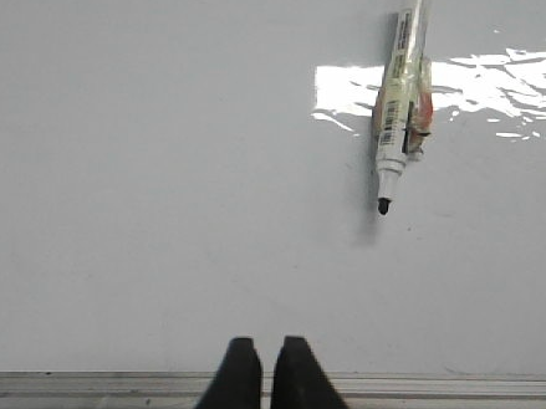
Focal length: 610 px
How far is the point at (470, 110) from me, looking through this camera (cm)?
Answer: Approx. 32.8 cm.
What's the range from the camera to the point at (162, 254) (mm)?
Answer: Approx. 307 mm.
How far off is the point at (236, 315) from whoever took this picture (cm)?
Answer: Approx. 29.7 cm.
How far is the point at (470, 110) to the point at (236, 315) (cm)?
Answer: Approx. 16.3 cm.
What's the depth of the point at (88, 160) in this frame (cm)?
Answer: Approx. 32.2 cm.
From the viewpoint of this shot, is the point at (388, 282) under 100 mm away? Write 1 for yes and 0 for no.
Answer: 0
